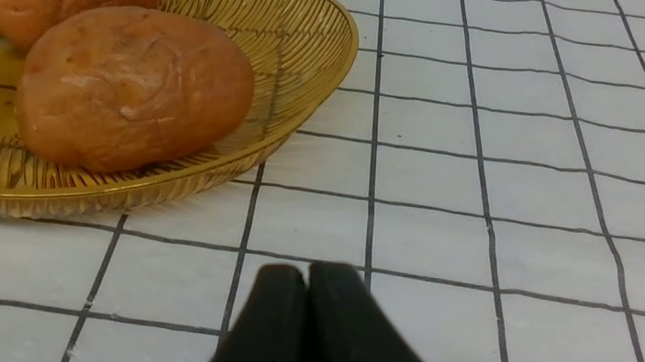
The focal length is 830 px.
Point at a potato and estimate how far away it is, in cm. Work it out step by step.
Location: (138, 75)
Edges: (17, 89), (253, 89)
Size in the image = 253 - 17 = 236 px
Actual size ≈ 9.3 cm
Depth = focal length × actual size / size in the image = 830 × 9.3 / 236 = 32.7 cm
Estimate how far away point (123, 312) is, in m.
0.294
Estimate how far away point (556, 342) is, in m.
0.300
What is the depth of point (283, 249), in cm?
32.6
